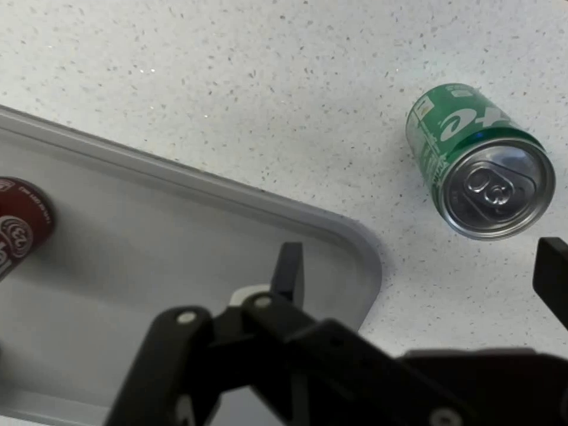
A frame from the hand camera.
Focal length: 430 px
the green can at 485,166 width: 5.1 cm.
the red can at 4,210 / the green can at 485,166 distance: 29.0 cm.
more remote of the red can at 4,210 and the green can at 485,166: The red can.
